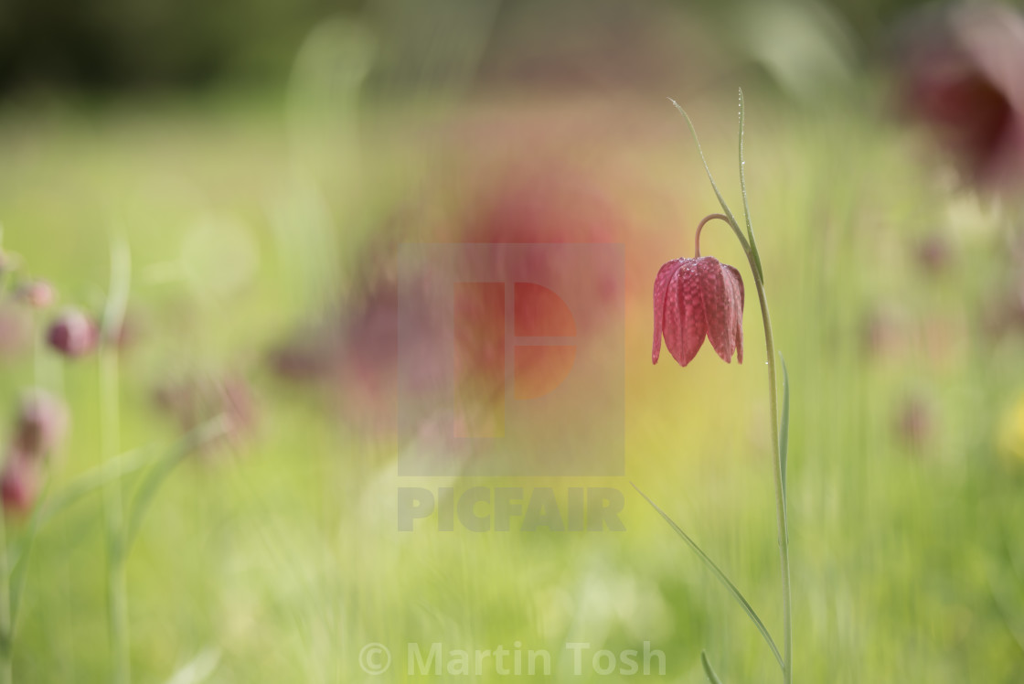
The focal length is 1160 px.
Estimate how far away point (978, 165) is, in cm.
54.6
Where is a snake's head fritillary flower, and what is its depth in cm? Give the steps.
Position in the image: (698, 309)
Edges: (692, 359), (693, 259)
Size in pixels = √((693 - 692)² + (359 - 259)²) = 100 px
True size ≈ 3.6 cm
Distance from the camera = focal length · true size / size in pixels = 1160 · 3.6 / 100 = 41.8 cm
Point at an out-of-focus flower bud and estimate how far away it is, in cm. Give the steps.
Position in the image: (39, 424)
Edges: (31, 456), (48, 392)
Size in pixels = √((48 - 31)² + (456 - 392)²) = 66 px
True size ≈ 3.0 cm
Distance from the camera = focal length · true size / size in pixels = 1160 · 3.0 / 66 = 52.7 cm
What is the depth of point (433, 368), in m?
0.613
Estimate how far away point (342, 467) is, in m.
0.562
